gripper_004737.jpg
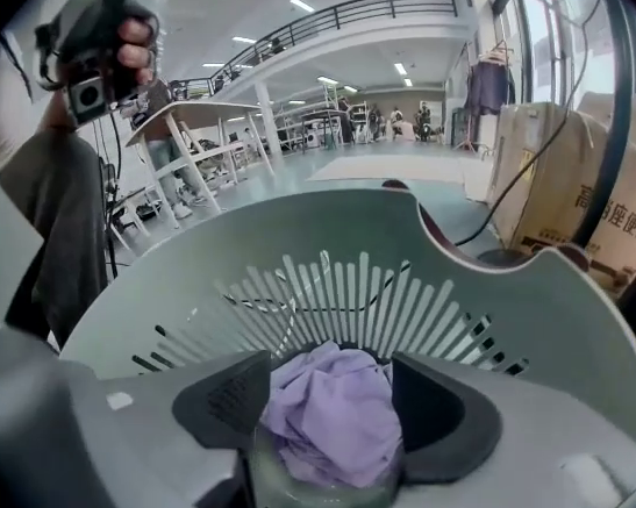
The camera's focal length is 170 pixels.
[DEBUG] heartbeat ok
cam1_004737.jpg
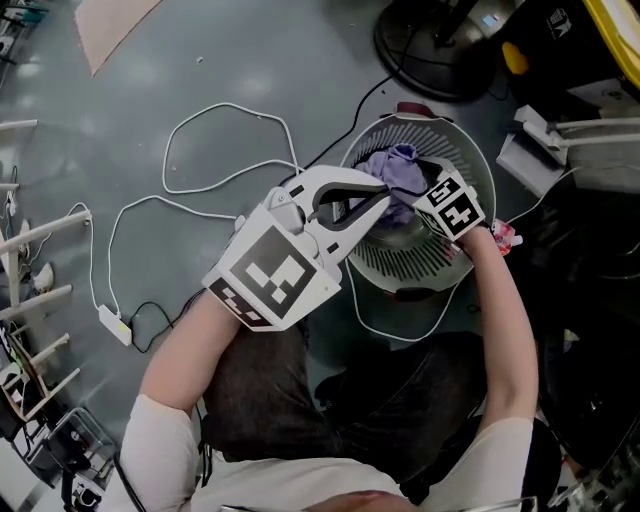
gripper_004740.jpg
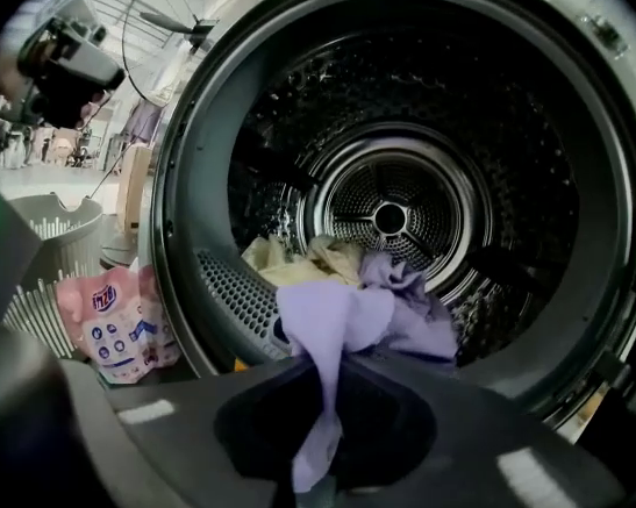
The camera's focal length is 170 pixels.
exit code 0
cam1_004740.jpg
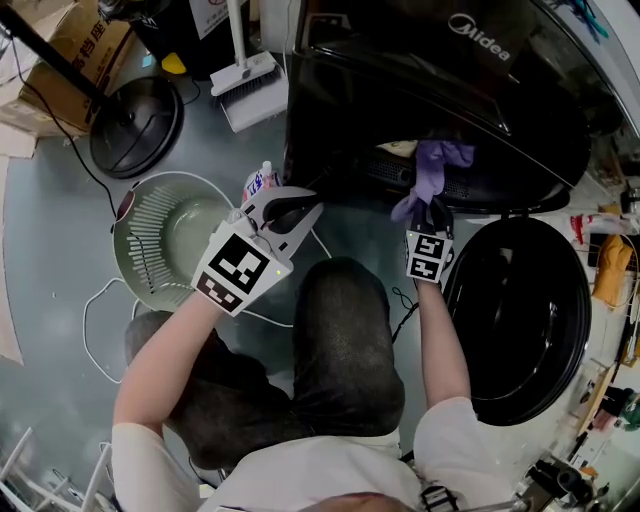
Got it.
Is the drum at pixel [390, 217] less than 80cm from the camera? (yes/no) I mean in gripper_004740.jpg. yes
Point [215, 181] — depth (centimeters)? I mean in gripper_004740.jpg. 21cm
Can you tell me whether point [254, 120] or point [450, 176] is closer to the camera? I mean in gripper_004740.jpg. point [254, 120]
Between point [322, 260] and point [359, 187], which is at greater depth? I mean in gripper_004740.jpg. point [359, 187]
